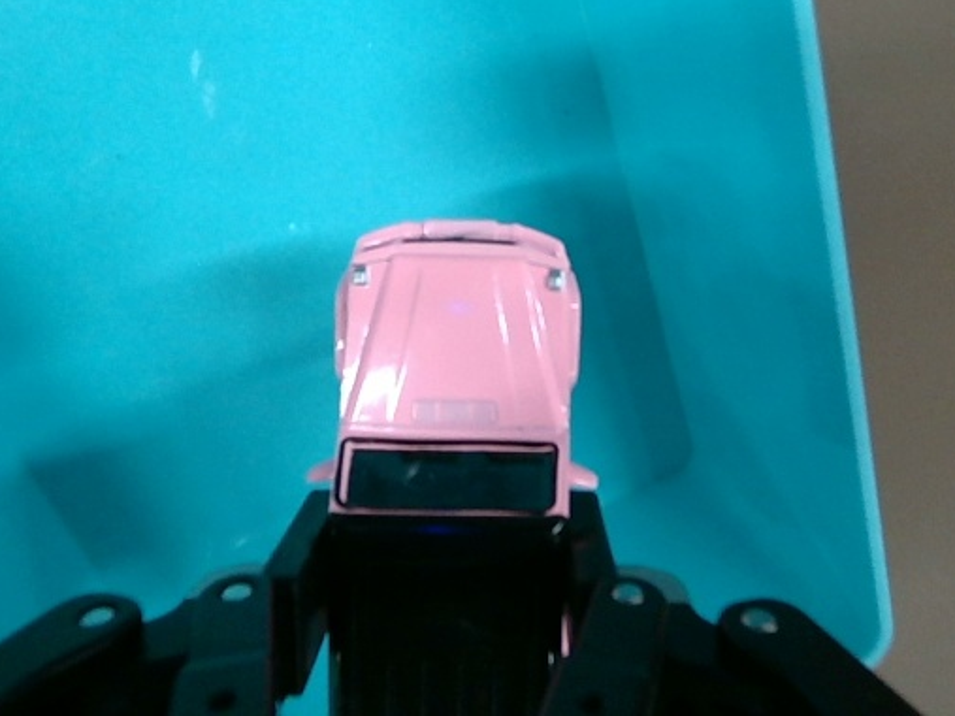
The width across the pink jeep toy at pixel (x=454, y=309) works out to 5 cm.
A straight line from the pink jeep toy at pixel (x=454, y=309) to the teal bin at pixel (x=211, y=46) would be 12 cm long.
